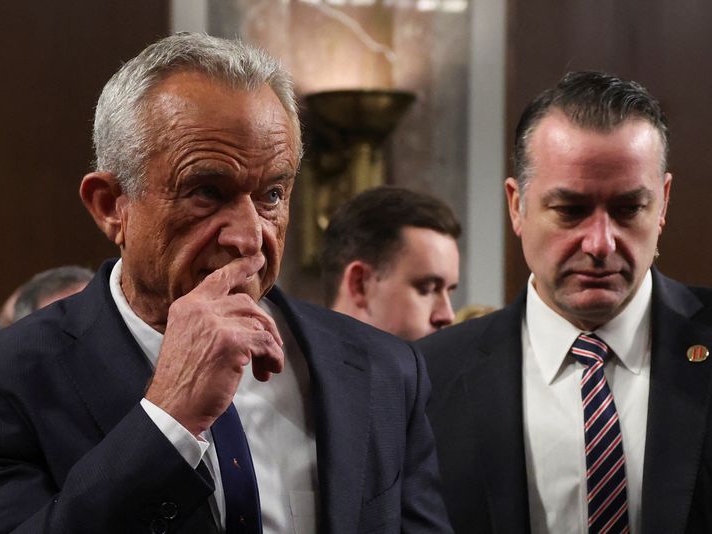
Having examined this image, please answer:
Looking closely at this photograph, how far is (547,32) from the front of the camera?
6.20m

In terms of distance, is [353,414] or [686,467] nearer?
[353,414]

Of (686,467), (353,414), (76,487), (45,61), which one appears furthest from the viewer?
(45,61)

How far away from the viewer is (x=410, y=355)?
2197 millimetres

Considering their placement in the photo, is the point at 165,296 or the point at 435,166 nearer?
the point at 165,296

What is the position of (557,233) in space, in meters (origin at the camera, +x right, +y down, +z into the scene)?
(0.44, -0.07, 2.67)

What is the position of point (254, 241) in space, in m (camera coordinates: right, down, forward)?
(-0.15, -0.04, 1.82)

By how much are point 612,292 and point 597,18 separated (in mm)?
3816

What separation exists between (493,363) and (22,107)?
12.1ft

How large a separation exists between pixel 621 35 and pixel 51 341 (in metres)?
4.82

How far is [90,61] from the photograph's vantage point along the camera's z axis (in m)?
5.89

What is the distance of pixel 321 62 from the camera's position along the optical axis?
619 cm

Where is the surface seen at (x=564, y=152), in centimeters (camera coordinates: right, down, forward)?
(46, -25, 269)

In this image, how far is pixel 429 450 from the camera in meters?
2.13

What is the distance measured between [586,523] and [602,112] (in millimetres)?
891

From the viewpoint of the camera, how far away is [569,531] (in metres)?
2.57

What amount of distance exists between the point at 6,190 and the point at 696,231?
3.37 m

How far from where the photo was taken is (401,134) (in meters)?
6.31

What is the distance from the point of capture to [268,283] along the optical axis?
1.89m

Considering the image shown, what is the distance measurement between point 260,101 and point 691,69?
4.70 metres

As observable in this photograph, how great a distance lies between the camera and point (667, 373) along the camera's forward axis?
2647mm

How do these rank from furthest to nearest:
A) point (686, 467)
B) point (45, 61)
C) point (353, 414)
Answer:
point (45, 61) > point (686, 467) > point (353, 414)
